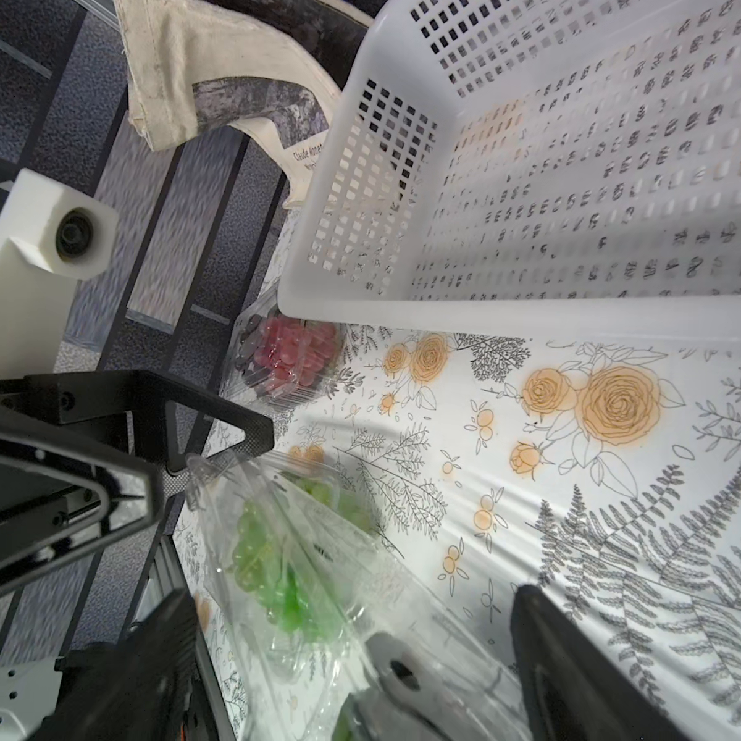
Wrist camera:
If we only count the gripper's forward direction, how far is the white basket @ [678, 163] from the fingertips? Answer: 185 millimetres
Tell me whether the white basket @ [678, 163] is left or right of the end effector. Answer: Right
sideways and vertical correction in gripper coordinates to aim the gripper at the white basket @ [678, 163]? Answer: Right by 176 millimetres, up by 83 millimetres
